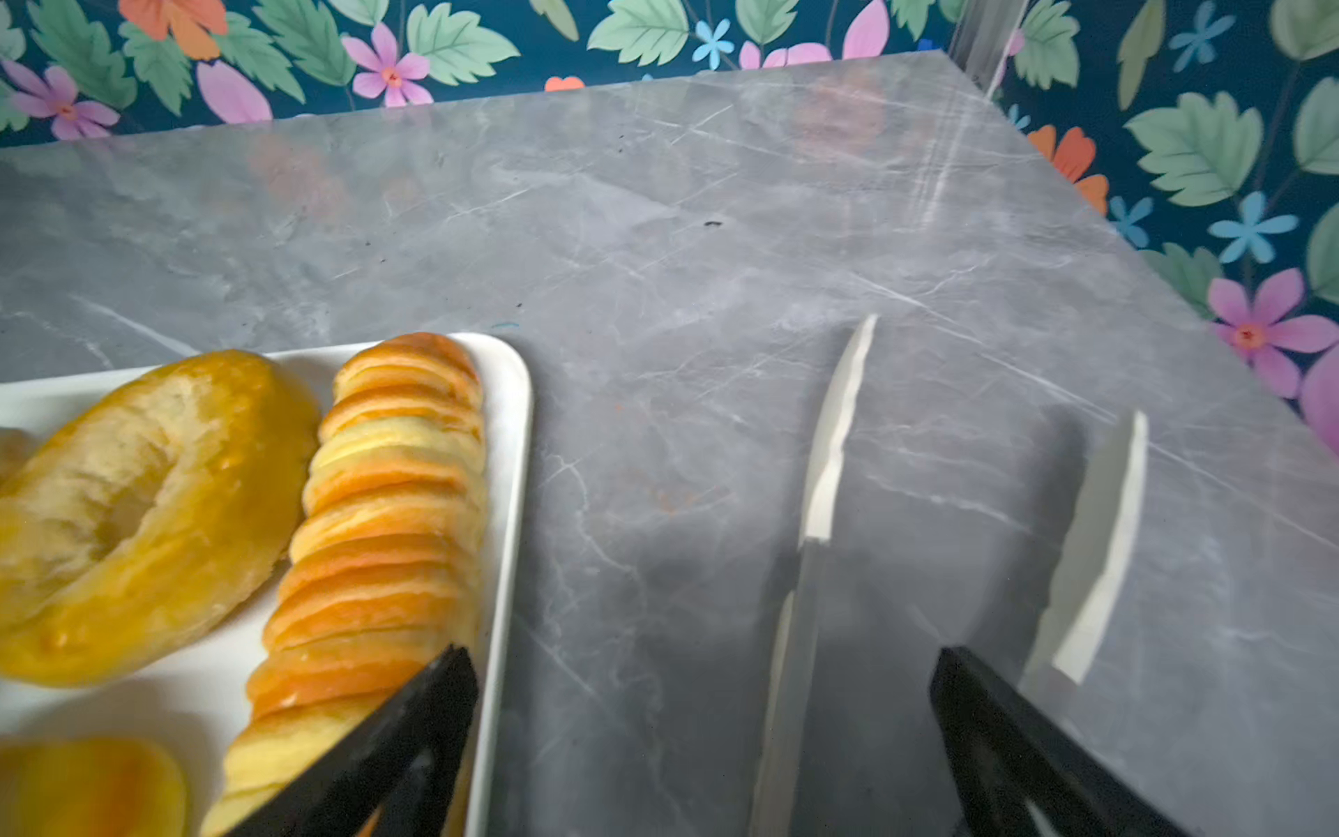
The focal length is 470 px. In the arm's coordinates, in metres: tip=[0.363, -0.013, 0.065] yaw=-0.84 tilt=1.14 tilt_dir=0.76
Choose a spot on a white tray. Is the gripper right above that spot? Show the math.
White tray: pixel (178, 704)
Going straight down, the gripper lands at: (704, 710)
Error right in the image ~ -0.152 m
Error up in the image ~ 0.004 m
Image right, in the arm's axes = (cos(yaw), sin(yaw)) = (cos(-0.84), sin(-0.84)) = (0.667, -0.745)
Image up, in the arm's axes = (-sin(yaw), cos(yaw)) = (0.745, 0.667)
Move = error right * image right + error up * image up = -0.152 * (0.667, -0.745) + 0.004 * (0.745, 0.667) = (-0.098, 0.116) m
Target = tip + move = (0.363, -0.013) + (-0.098, 0.116) = (0.265, 0.103) m
Distance to move = sqrt((-0.098)**2 + 0.116**2) = 0.152 m
Lined up (within 0.02 m)? 0.152 >= 0.02, so no
